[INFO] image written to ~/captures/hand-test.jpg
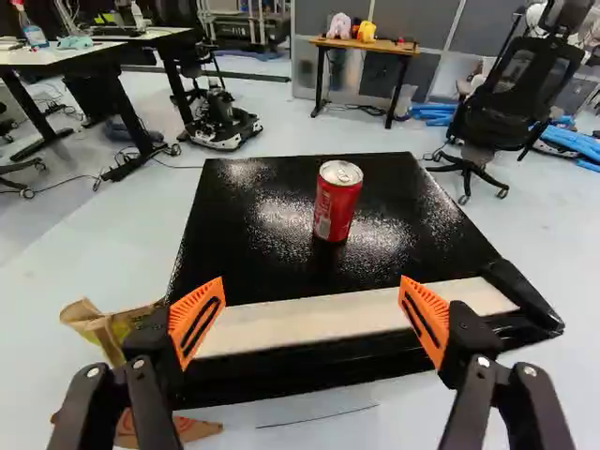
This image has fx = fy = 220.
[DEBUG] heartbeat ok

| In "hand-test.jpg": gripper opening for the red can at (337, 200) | 0.05 m |
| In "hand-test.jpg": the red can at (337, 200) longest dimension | 0.12 m |
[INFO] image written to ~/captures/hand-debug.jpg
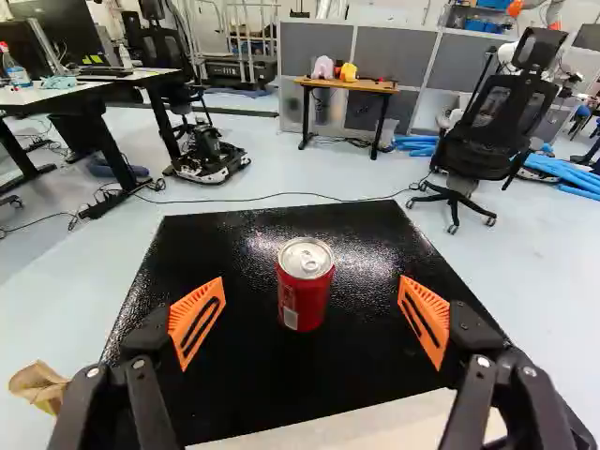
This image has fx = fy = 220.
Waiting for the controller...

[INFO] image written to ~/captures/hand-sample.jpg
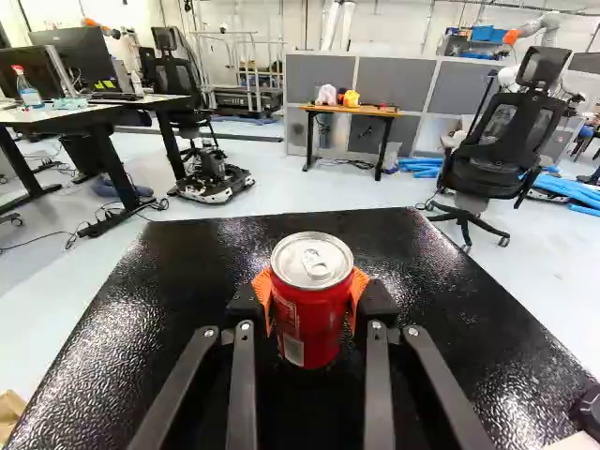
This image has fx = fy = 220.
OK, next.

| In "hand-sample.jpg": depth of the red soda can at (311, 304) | 0.14 m |
